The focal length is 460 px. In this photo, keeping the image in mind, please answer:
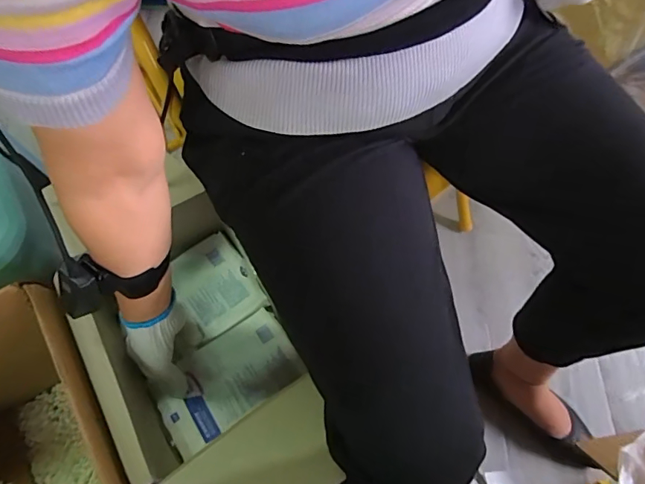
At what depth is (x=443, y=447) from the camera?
0.372 meters

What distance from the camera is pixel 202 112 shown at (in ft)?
1.412

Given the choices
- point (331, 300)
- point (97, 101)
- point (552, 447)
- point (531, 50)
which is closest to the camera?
point (97, 101)

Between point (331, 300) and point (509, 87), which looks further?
point (509, 87)

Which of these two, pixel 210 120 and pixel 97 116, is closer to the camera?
pixel 97 116

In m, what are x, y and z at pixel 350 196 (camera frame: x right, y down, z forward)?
(0.023, -0.041, 0.412)

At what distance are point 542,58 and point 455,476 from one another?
1.303 ft

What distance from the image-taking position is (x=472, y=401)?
0.389 m

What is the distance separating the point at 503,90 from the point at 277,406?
403mm

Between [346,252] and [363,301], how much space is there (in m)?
0.046

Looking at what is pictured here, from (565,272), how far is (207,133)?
445 mm

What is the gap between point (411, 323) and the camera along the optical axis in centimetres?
40.5

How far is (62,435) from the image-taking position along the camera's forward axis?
0.759 meters

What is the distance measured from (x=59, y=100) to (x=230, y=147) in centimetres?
18.9

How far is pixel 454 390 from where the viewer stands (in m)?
0.386

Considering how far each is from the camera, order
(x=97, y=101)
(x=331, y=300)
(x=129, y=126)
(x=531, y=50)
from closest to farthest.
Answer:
(x=97, y=101)
(x=129, y=126)
(x=331, y=300)
(x=531, y=50)

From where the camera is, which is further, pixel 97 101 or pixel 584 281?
pixel 584 281

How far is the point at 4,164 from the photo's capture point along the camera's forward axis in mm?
634

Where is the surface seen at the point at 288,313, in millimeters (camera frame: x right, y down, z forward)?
(-33, 65, 419)

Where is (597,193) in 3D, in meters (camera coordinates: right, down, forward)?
(0.297, -0.054, 0.518)

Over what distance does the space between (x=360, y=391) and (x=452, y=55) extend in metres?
0.294

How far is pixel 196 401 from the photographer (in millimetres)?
588

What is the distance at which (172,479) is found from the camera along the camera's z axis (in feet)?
1.439
